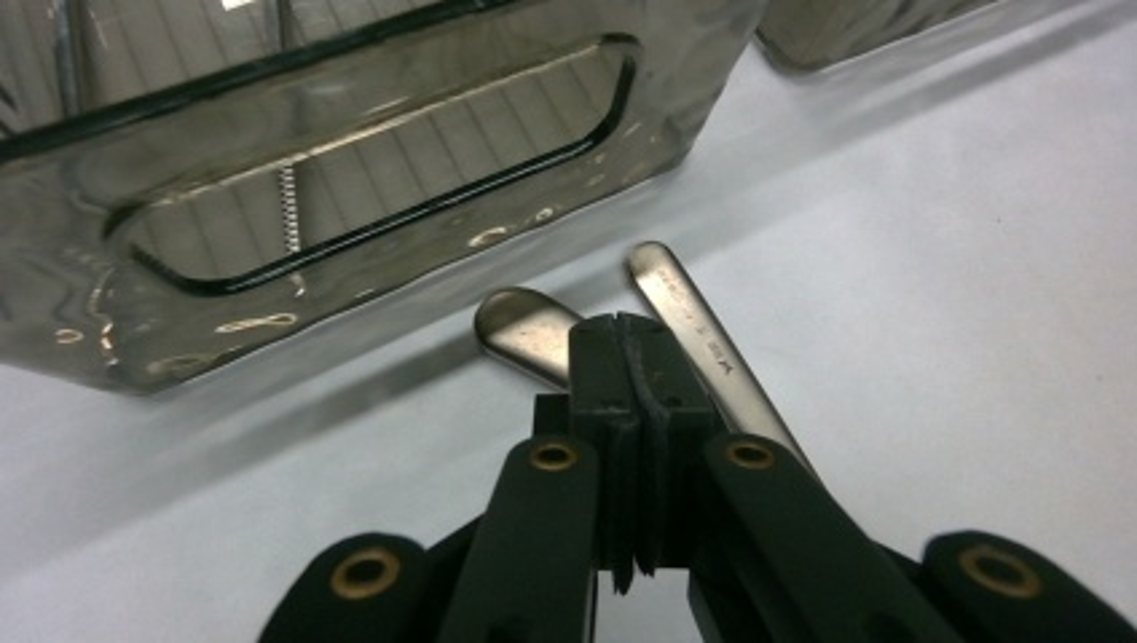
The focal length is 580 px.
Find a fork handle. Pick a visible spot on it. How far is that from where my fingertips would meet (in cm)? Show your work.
Where the fingertips would meet: at (618, 360), depth ≈ 11.4 cm
Fork handle: at (518, 328), depth ≈ 13.5 cm
Forward = object depth - fingertip depth = 13.5 - 11.4 = 2.1 cm
Right of the fingertips ≈ -2.1 cm
Down from the fingertips ≈ -0.6 cm
Distance = sqrt(forward^2 + right^2 + down^2) = sqrt(2.1^2 + (-2.1)^2 + (-0.6)^2) = 3.0 cm
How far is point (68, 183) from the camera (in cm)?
6.6
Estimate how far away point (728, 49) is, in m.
0.11
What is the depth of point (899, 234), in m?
0.16
